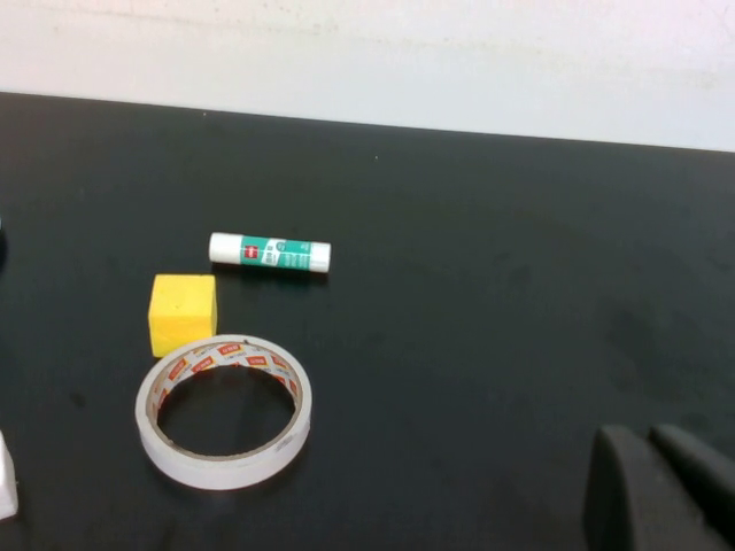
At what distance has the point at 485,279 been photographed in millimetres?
530

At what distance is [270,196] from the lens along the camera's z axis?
0.584 m

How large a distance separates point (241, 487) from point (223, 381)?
0.076 metres

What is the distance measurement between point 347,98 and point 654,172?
1.006ft

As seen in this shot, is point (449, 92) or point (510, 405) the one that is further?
point (449, 92)

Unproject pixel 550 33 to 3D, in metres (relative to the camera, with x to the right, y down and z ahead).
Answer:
(0.178, -0.232, 0.647)

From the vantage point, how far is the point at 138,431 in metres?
0.397

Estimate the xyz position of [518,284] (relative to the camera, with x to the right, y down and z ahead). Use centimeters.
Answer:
(12.2, 0.0, 52.9)

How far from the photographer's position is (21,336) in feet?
1.450

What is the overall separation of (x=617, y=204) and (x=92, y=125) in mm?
482

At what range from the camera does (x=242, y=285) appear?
498mm

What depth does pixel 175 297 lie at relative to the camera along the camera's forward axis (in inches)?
16.93

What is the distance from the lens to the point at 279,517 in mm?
366

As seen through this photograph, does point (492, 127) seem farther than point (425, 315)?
Yes

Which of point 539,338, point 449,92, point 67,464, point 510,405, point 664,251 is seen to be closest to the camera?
point 67,464

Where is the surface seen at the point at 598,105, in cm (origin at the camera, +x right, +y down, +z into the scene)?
(23.8, -17.8, 69.3)

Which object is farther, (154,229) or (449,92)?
(449,92)

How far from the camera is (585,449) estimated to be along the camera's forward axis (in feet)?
1.376

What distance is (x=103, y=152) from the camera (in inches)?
24.00

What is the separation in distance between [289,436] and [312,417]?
36 mm

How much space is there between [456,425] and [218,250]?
21.3 cm

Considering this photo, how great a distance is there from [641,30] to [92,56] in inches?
20.16

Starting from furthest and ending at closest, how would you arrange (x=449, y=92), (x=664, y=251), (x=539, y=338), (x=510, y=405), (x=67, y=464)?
1. (x=449, y=92)
2. (x=664, y=251)
3. (x=539, y=338)
4. (x=510, y=405)
5. (x=67, y=464)
